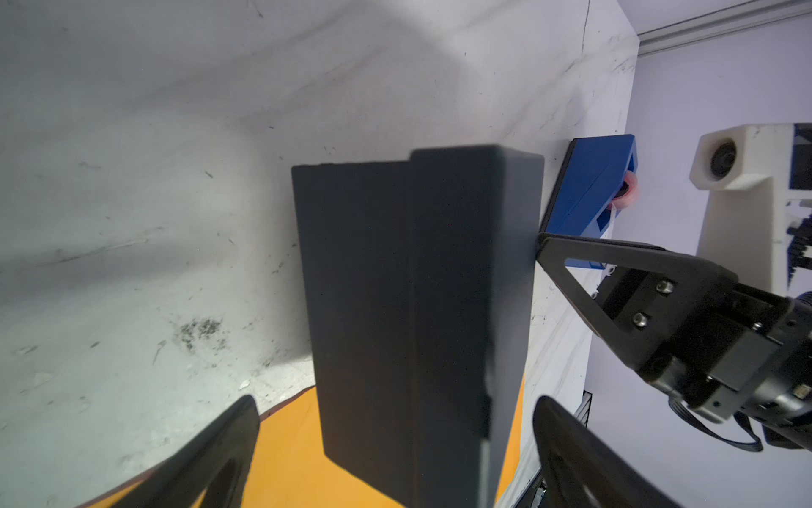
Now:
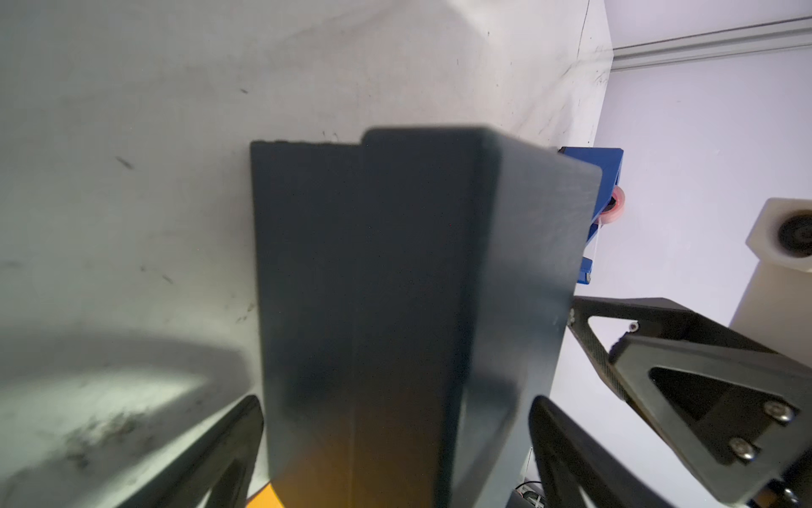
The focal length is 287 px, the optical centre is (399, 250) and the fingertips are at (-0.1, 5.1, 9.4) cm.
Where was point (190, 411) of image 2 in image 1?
[245, 328]
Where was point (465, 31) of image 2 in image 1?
[441, 57]
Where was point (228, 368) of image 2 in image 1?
[267, 303]
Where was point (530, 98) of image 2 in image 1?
[522, 98]
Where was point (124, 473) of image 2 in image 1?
[210, 359]
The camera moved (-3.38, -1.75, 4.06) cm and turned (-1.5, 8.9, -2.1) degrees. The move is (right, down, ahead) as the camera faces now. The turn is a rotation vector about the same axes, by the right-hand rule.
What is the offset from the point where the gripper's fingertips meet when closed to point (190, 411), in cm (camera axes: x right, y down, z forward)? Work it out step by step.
Same point in image 1: (245, 328)
Lens distortion: small
Without the rotation = (245, 328) rotated by (1.5, -8.9, 2.1) degrees = (180, 321)
Shift in y = 321 − 411 = -90 px
Pixels from centre = 321 − 250 = 71 px
Depth = (focal length × move down − pixels from centre × move ahead) ÷ shift = (287 × (-1.75) − 71 × 4.06) ÷ (-90) = (-502.25 − 288.26) ÷ (-90) = -790.51 ÷ (-90) = 8.8 cm
Right of the camera ≈ -6.4 cm
Down from the camera ≈ 4.6 cm
From the fingertips = (right, down, depth) − fingertips = (-6.4, 4.6, 8.8) − (-0.1, 5.1, 9.4) = (-6.3, -0.5, -0.6) cm
Between the fingers? no
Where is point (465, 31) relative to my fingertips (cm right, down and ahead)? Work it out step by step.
Same point in image 1: (441, 57)
Lens distortion: small
Without the rotation = (441, 57) rotated by (1.5, -8.9, 2.1) degrees = (404, 49)
Shift in x = 404 − 465 = -61 px
Pixels from centre = 404 − 399 = 5 px
Depth = (focal length × move right − pixels from centre × move ahead) ÷ shift = (287 × (-3.38) − 5 × 4.06) ÷ (-61) = (-970.06 − 20.3) ÷ (-61) = -990.36 ÷ (-61) = 16.2 cm
Right of the camera ≈ 3.8 cm
Down from the camera ≈ -11.6 cm
From the fingertips = (right, down, depth) − fingertips = (3.8, -11.6, 16.2) − (-0.1, 5.1, 9.4) = (3.9, -16.7, 6.8) cm
Between the fingers? no
